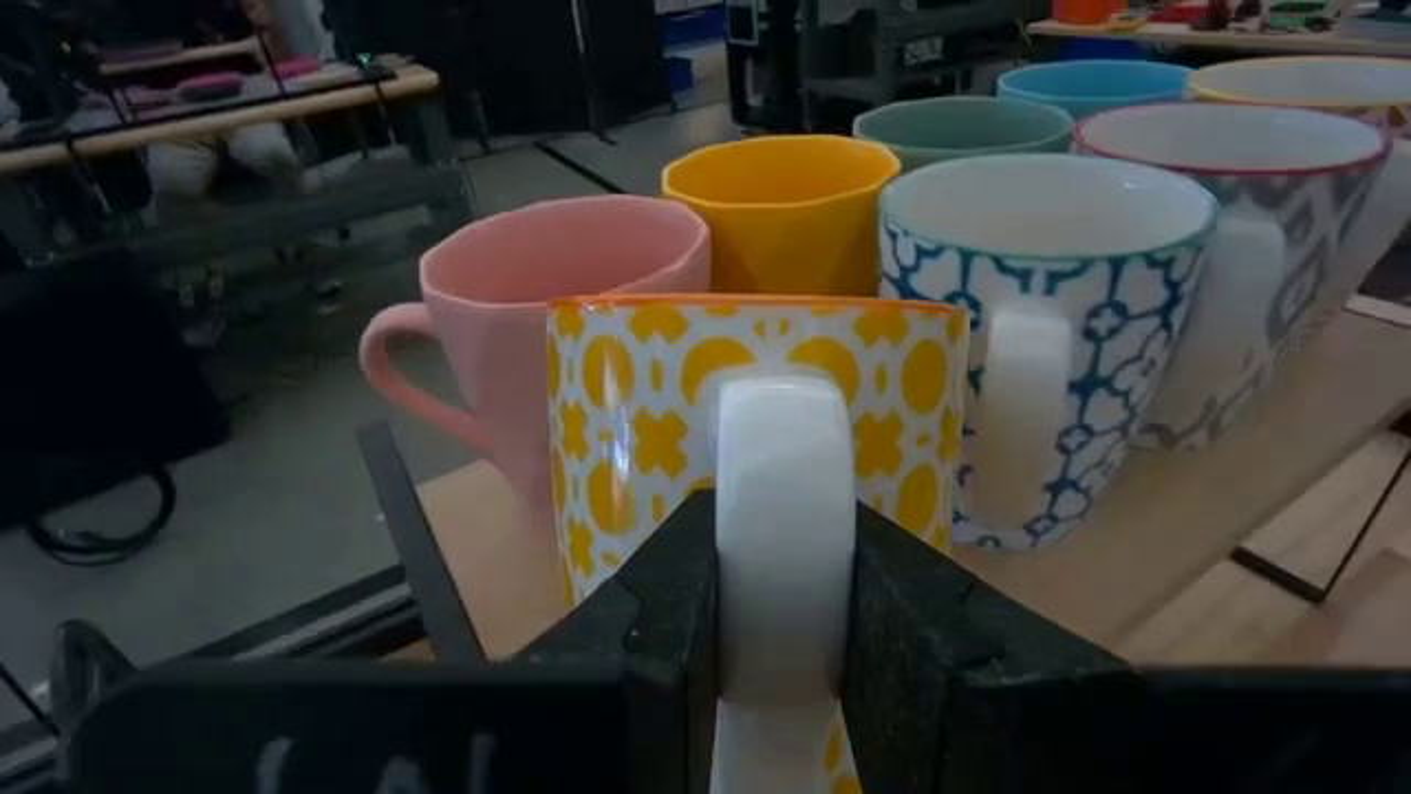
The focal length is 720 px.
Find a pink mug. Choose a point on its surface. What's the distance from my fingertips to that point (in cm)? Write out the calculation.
Where the fingertips would meet: at (776, 528), depth ≈ 11.0 cm
Pink mug: at (596, 243), depth ≈ 24.9 cm
Ahead = object depth − fingertip depth = 24.9 − 11.0 = 13.9 cm
Right of the fingertips ≈ -5.0 cm
Down from the fingertips ≈ -7.5 cm
Distance = √(ahead² + right² + down²) = √(13.9² + (-5.0)² + (-7.5)²) = 16.6 cm
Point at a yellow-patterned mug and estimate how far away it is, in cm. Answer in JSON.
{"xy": [845, 351], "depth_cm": 10.3}
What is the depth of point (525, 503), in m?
0.246
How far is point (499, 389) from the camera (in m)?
0.200
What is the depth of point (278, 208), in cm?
243.2
